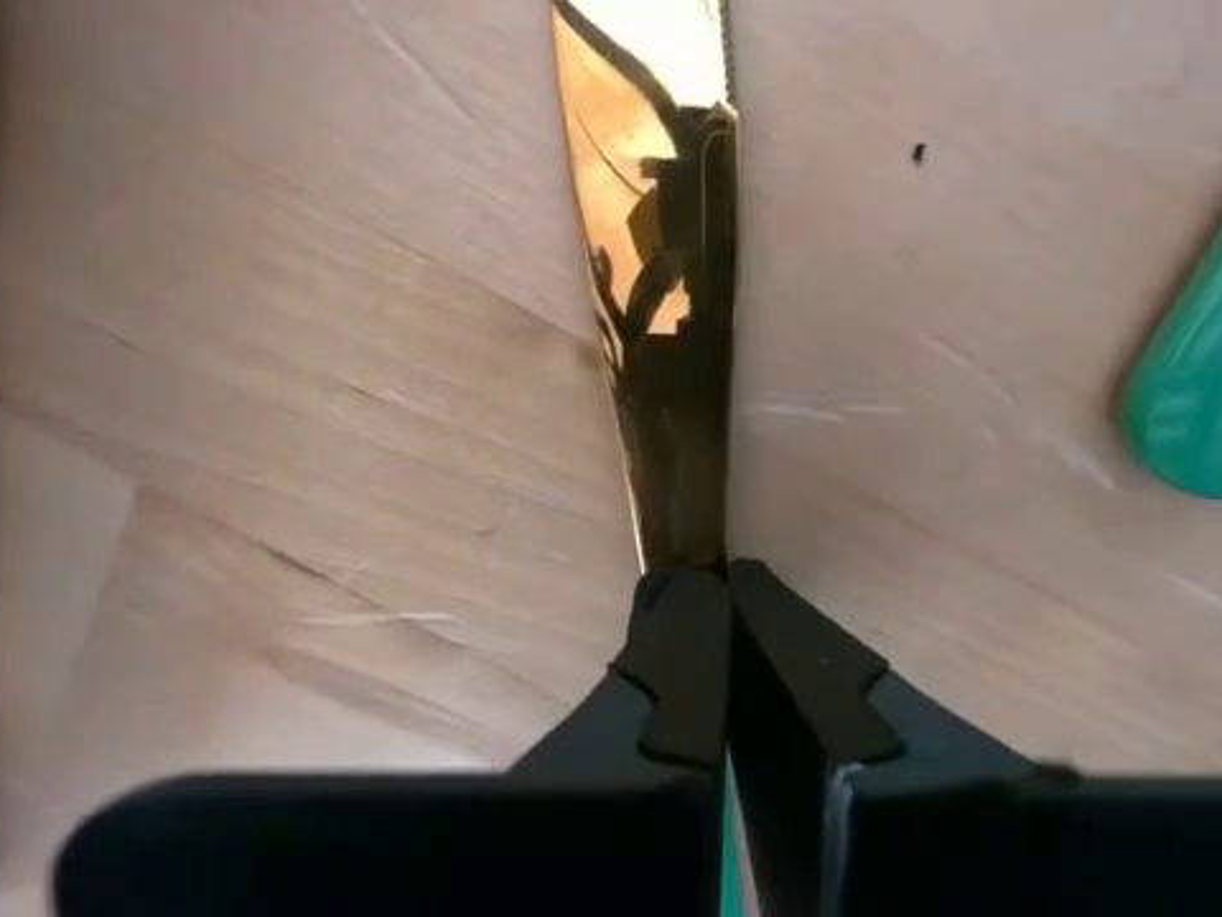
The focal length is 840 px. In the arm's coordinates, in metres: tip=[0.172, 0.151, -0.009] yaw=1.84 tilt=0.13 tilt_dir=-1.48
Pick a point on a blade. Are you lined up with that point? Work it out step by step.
Blade: pixel (688, 541)
Where the gripper would land: (732, 593)
Gap right in the image ≈ -0.006 m
Gap up in the image ≈ 0.008 m
Image right, in the arm's axes = (cos(yaw), sin(yaw)) = (cos(1.84), sin(1.84)) = (-0.266, 0.964)
Image up, in the arm's axes = (-sin(yaw), cos(yaw)) = (-0.964, -0.266)
Move = gap right * image right + gap up * image up = -0.006 * (-0.266, 0.964) + 0.008 * (-0.964, -0.266) = (-0.006, -0.008) m
Goal = tip + move = (0.172, 0.151) + (-0.006, -0.008) = (0.166, 0.143) m
Length of the move = sqrt((-0.006)^2 + (-0.008)^2) = 0.010 m
Lined up (within 0.02 m)? 0.010 < 0.02, so yes
